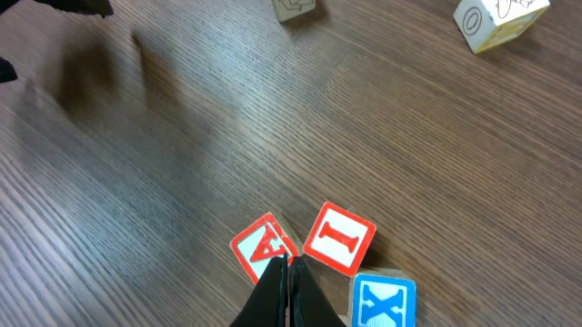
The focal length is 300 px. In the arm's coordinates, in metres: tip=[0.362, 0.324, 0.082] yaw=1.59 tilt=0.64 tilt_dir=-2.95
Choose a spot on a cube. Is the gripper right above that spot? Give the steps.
Cube: pixel (261, 245)
Where the gripper would land: (305, 250)
Offset right in the image ≈ -0.023 m
Offset up in the image ≈ 0.003 m
Image right, in the arm's axes = (cos(yaw), sin(yaw)) = (cos(1.59), sin(1.59)) = (-0.019, 1.000)
Image up, in the arm's axes = (-sin(yaw), cos(yaw)) = (-1.000, -0.019)
Move = offset right × image right + offset up × image up = -0.023 × (-0.019, 1.000) + 0.003 × (-1.000, -0.019) = (-0.003, -0.023) m
Target = tip + move = (0.362, 0.324) + (-0.003, -0.023) = (0.359, 0.301) m
Length of the move = √((-0.003)² + (-0.023)²) = 0.023 m
Lined up (within 0.02 m)? 0.023 ≥ 0.02, so no
